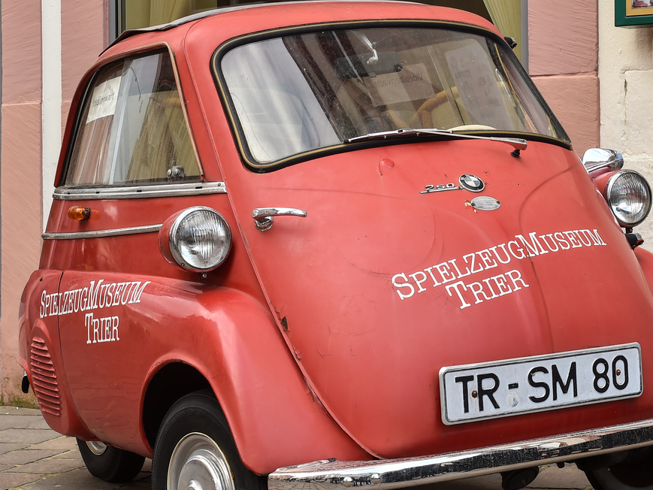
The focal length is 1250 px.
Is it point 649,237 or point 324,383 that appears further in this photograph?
point 649,237

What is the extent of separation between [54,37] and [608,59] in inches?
140

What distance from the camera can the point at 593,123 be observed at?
226 inches

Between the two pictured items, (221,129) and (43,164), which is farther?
(43,164)

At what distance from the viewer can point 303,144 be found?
3.97 m

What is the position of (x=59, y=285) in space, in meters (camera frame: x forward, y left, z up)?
(4.76, 1.02, -0.16)

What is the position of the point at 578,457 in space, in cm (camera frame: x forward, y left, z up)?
(365, -72, -61)

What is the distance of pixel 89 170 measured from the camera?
15.9 ft

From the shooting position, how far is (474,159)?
13.3 ft

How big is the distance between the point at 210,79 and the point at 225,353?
3.32 ft

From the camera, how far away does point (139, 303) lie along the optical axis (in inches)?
163

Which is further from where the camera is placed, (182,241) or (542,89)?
(542,89)

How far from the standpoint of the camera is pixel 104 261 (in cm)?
456

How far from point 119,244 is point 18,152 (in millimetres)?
3500

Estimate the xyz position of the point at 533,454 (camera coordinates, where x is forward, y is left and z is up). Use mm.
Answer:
(3532, -575, -582)

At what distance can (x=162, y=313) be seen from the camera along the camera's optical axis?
3997 mm

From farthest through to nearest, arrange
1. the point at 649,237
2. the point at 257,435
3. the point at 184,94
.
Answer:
1. the point at 649,237
2. the point at 184,94
3. the point at 257,435

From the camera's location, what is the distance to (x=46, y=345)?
4836mm

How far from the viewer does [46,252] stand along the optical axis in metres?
5.09

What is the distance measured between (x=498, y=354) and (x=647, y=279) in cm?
92

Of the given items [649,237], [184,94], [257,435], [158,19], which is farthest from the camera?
[158,19]

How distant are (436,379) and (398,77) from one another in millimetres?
1155

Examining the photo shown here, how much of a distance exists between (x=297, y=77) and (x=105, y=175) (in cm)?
99
